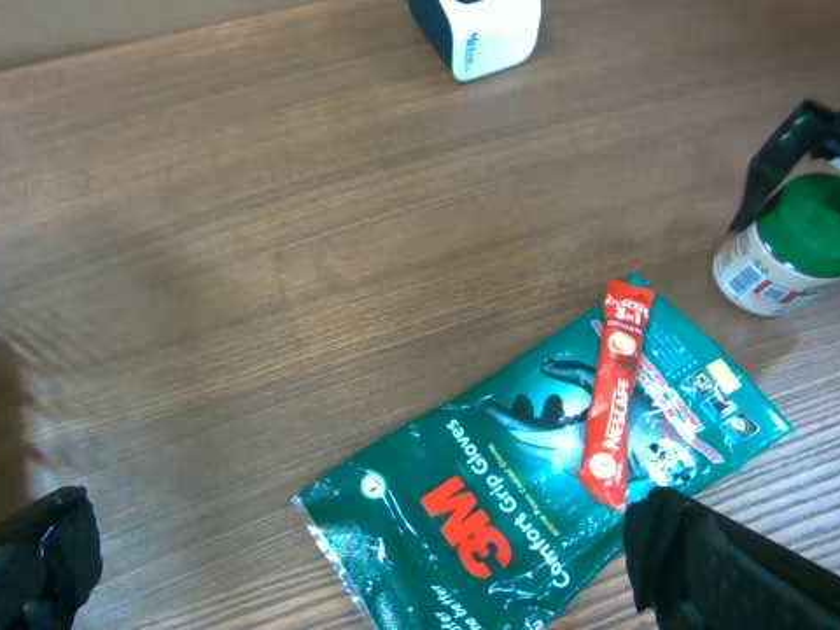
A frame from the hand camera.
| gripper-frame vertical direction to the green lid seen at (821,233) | down |
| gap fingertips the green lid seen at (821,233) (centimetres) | 37.3 |
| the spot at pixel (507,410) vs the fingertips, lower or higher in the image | higher |
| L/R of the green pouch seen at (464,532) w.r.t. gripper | right |
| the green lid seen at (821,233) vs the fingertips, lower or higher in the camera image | higher |
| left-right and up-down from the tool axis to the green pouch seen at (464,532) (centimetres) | right 5.5, down 18.5 |
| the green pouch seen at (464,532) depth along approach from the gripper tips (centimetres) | 16.9 |
